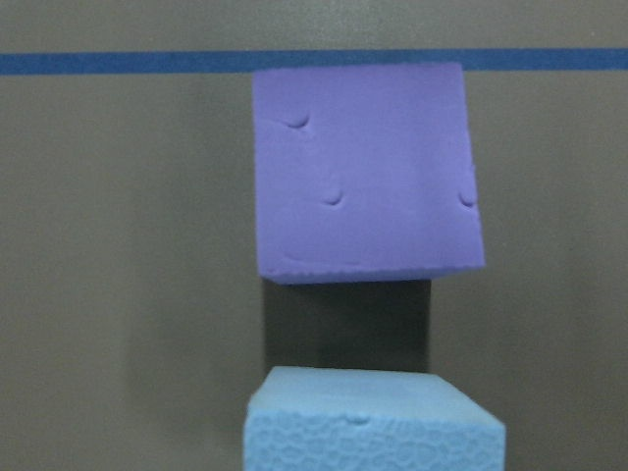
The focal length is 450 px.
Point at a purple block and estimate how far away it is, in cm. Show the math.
Location: (365, 176)
Edge pixels: (256, 177), (473, 169)
Size in pixels = √((473 - 256)² + (177 - 169)²) = 217 px
Actual size ≈ 6.0 cm
Distance from the camera = focal length × actual size / size in pixels = 450 × 6.0 / 217 = 12.4 cm
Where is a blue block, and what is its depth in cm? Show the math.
Location: (315, 419)
Edge pixels: (247, 418), (495, 418)
Size in pixels = 495 - 247 = 248 px
Actual size ≈ 5.9 cm
Distance from the camera = focal length × actual size / size in pixels = 450 × 5.9 / 248 = 10.7 cm
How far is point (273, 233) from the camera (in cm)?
12.3
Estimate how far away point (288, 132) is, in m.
0.128
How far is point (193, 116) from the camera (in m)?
0.193
